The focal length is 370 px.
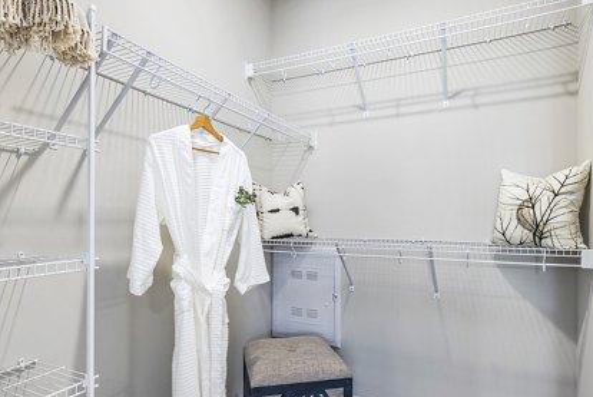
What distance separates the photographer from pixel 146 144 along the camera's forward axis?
1579mm

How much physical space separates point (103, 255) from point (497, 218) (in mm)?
1718

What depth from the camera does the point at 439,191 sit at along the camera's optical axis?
203 cm

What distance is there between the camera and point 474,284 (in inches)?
75.8

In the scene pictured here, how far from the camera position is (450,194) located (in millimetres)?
1997

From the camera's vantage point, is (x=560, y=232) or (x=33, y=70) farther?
(x=560, y=232)

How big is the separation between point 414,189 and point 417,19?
0.96 meters

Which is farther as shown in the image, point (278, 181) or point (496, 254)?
point (278, 181)

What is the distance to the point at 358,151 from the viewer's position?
227cm

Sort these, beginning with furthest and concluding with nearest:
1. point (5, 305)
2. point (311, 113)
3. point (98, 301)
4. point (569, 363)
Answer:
point (311, 113) → point (569, 363) → point (98, 301) → point (5, 305)

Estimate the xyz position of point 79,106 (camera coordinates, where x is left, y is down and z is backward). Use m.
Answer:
(0.78, -0.32, -1.38)

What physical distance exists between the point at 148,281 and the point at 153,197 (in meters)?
0.32

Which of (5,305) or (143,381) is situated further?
(143,381)

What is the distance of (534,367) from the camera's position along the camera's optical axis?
5.76ft

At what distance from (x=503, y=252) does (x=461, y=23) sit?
119 centimetres

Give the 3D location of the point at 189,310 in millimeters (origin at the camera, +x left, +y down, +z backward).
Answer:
(423, 450, -1443)

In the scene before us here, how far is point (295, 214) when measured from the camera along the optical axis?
217cm

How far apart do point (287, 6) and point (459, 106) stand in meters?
1.35

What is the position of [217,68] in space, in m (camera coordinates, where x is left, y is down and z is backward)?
(0.43, -0.70, -2.10)

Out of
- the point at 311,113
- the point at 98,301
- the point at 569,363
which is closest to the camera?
the point at 98,301

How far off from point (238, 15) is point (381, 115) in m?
1.03

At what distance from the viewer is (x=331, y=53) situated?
232 cm

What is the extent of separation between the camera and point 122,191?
1.53 meters
